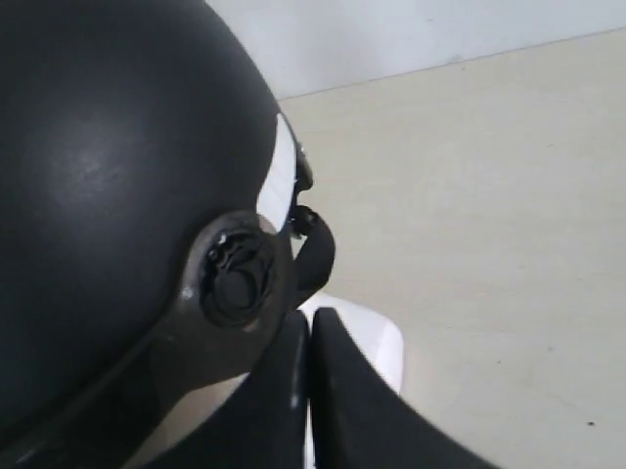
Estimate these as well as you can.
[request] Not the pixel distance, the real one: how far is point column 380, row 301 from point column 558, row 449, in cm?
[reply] about 18.2 cm
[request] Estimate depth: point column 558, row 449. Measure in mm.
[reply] about 334 mm
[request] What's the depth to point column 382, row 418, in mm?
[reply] about 72 mm
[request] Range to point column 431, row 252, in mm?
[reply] about 467 mm
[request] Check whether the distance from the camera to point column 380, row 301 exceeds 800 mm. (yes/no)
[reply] no
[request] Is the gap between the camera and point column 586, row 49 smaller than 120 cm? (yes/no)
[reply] yes
